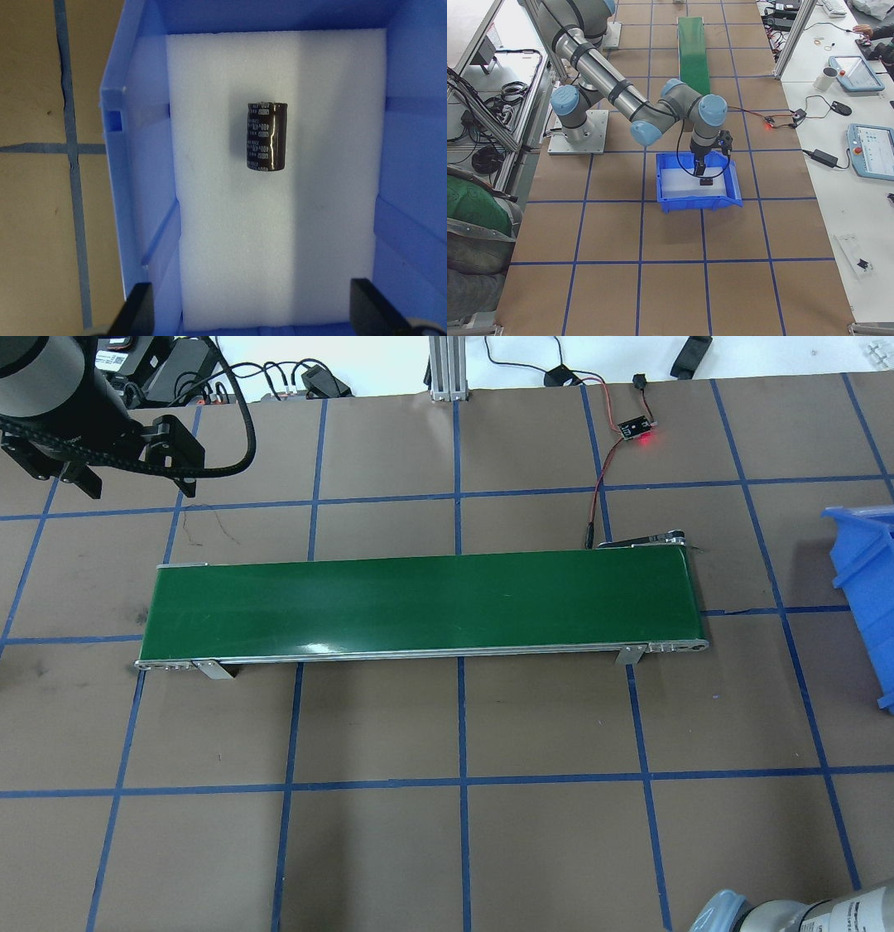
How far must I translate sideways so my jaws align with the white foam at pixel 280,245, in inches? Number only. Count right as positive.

1.5

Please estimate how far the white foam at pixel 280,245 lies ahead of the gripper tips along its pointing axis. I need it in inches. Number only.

5.5

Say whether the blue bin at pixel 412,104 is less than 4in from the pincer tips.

No.

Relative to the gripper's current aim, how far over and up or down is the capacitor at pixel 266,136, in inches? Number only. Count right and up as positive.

[0.7, 2.9]

